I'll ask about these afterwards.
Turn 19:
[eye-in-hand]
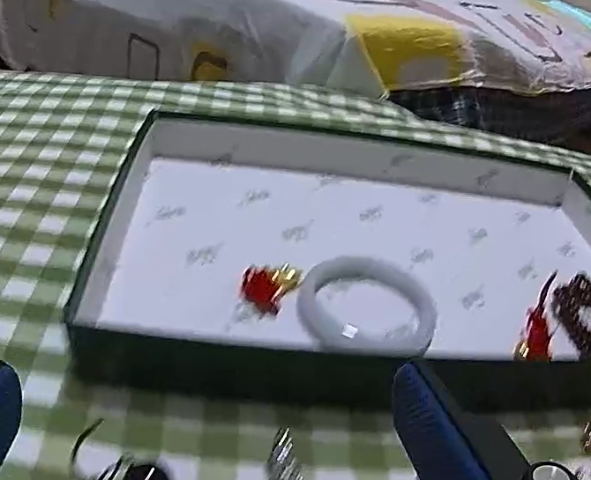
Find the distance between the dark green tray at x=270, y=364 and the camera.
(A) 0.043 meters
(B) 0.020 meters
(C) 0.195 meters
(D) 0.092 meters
C
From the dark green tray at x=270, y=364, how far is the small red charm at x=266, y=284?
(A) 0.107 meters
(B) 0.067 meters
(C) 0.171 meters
B
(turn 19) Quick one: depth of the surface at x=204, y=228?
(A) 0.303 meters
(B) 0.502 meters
A
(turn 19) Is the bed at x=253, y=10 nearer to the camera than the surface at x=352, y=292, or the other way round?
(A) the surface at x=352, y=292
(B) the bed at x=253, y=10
A
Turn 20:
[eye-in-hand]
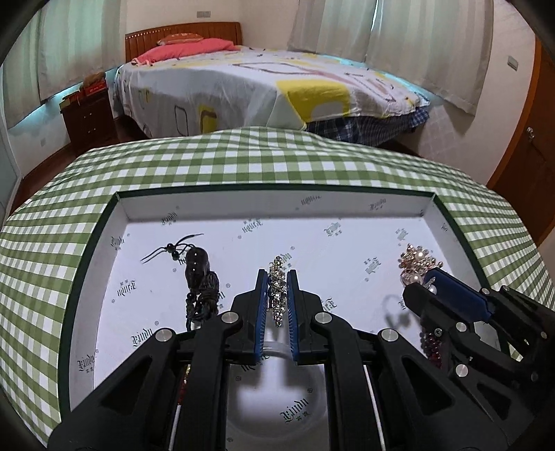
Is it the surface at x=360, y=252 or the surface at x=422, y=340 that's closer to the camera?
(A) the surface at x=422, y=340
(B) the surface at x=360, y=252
A
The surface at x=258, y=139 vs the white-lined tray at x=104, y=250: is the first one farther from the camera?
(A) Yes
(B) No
A
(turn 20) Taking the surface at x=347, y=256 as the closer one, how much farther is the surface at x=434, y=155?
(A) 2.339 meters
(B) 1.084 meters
B
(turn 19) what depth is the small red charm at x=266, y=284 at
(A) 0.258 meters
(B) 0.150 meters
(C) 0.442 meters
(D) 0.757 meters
A
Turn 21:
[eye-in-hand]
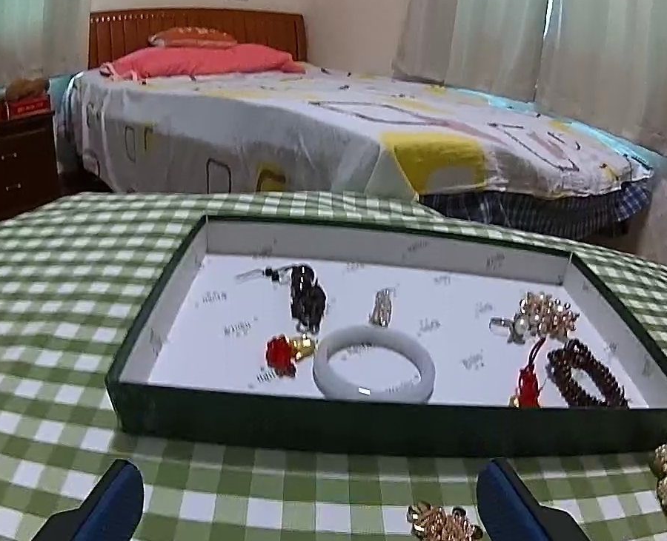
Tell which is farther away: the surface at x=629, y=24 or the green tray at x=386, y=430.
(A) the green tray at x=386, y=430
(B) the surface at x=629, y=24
B
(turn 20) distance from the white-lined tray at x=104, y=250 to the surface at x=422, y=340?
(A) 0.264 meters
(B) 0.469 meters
A
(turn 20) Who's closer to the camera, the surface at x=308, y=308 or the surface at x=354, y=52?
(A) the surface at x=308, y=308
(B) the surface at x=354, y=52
A
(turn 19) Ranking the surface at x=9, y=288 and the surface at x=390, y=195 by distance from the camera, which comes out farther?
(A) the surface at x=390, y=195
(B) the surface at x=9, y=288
A
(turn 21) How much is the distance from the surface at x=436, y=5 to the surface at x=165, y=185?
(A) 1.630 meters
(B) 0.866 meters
A
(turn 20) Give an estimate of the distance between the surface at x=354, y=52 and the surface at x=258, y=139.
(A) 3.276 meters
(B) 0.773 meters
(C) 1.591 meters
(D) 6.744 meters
C
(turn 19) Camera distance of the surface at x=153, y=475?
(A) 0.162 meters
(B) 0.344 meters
A
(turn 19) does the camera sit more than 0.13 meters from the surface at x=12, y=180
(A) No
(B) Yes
B
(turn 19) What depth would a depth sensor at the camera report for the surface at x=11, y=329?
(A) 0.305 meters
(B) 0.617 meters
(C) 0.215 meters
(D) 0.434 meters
C
